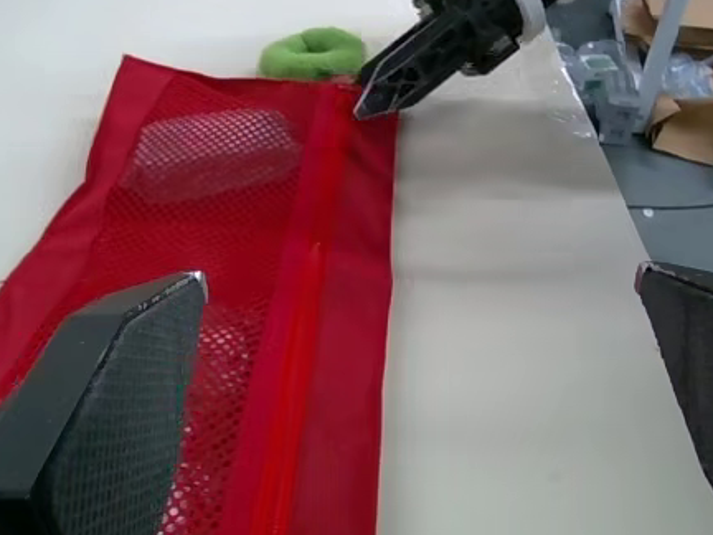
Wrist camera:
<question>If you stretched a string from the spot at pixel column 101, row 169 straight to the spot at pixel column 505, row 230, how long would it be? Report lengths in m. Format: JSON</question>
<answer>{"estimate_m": 0.211}</answer>
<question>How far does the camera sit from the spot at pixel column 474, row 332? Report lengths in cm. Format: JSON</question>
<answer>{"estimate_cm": 28.4}</answer>
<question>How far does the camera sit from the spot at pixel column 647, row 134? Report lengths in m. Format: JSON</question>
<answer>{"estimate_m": 1.437}</answer>
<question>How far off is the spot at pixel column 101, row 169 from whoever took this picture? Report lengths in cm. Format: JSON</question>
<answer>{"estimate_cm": 33.4}</answer>
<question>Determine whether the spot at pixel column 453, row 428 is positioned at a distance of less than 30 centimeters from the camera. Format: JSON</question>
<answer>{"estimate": true}</answer>
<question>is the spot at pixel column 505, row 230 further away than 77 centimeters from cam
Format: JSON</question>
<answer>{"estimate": false}</answer>
